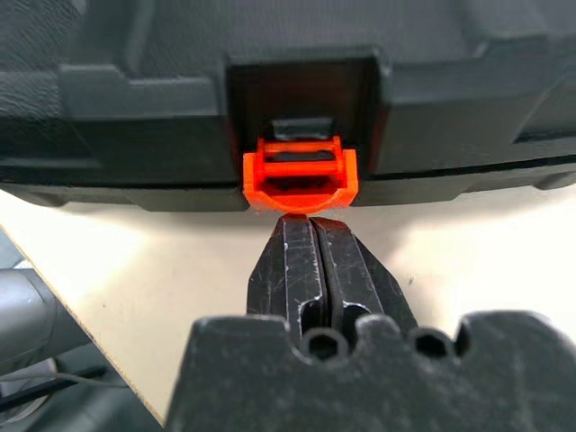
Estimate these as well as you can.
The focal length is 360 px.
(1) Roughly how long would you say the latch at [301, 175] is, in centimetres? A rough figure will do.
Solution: 3 centimetres
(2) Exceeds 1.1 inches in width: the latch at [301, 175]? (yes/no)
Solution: No
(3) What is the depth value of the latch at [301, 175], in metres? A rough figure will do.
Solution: 0.09 metres
